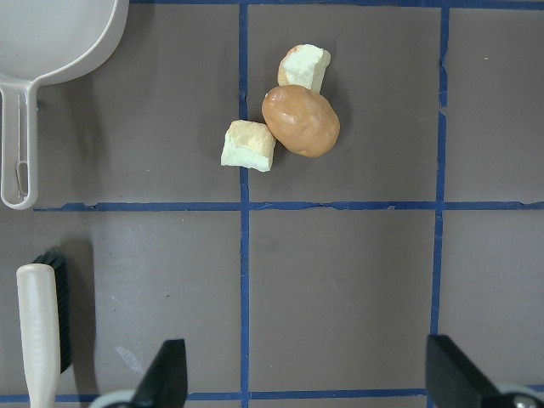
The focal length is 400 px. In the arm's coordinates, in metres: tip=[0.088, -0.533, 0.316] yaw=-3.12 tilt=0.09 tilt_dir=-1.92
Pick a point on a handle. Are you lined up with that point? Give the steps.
Handle: pixel (19, 118)
Going straight down, the gripper lands at: (276, 246)
Error right in the picture ≈ -0.262 m
Error up in the picture ≈ 0.145 m
Picture right, in the arm's axes = (cos(yaw), sin(yaw)) = (cos(-3.12), sin(-3.12)) = (-1.000, -0.022)
Picture up, in the arm's axes = (-sin(yaw), cos(yaw)) = (0.022, -1.000)
Move = error right · picture right + error up · picture up = -0.262 · (-1.000, -0.022) + 0.145 · (0.022, -1.000) = (0.265, -0.139) m
Target = tip + move = (0.088, -0.533) + (0.265, -0.139) = (0.353, -0.672) m
Distance to move = √(0.265² + (-0.139)²) = 0.299 m
Lined up (within 0.02 m)? 0.299 ≥ 0.02, so no
